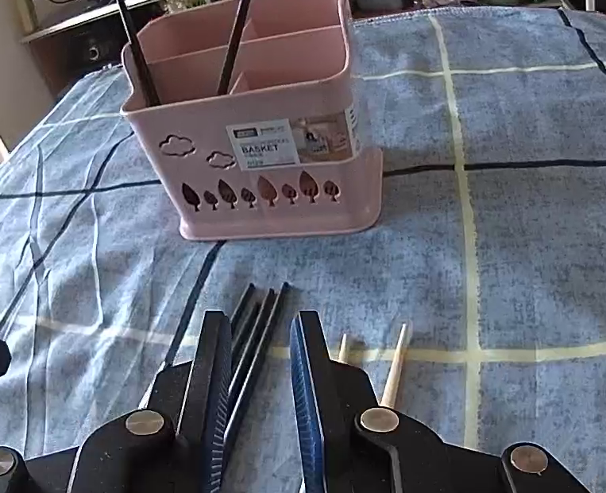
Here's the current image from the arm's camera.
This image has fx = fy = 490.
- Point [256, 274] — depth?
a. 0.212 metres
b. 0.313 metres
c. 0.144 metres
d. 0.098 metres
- b.
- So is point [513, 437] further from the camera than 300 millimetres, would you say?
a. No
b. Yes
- a.
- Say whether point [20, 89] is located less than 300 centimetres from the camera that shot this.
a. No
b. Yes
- b.
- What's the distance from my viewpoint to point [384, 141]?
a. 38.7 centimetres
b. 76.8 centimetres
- a.
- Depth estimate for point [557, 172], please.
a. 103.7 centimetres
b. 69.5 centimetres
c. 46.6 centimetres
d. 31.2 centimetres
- d.
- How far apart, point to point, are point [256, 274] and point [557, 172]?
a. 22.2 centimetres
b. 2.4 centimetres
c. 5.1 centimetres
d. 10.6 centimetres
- a.
